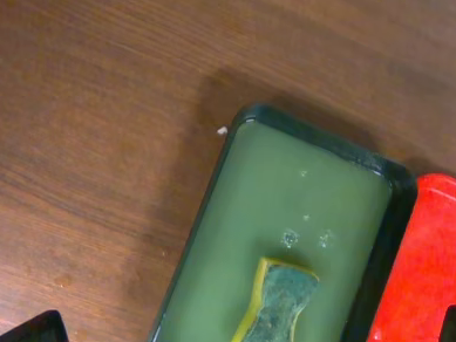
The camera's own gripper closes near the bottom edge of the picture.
By how much, and which way, is the sponge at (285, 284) off to the side of the gripper? (Unit: inches)
right 1.0

Quick check: fingertips to the sponge, along the approach axis, how far? (Unit: inches) Leave out the unit.
8.0

